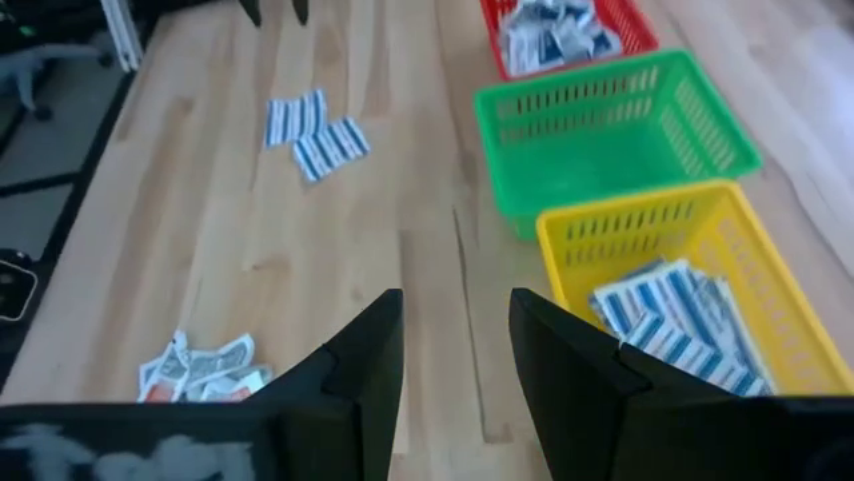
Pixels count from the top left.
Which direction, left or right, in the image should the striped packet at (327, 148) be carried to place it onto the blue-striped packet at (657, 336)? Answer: Right.
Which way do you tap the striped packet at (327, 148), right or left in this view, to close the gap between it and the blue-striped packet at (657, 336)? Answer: Right.
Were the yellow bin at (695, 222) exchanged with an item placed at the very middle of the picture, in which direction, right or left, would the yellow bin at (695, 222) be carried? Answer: Left.
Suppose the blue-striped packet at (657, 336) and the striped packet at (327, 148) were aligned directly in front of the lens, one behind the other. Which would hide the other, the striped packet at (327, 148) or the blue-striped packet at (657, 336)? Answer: The blue-striped packet.
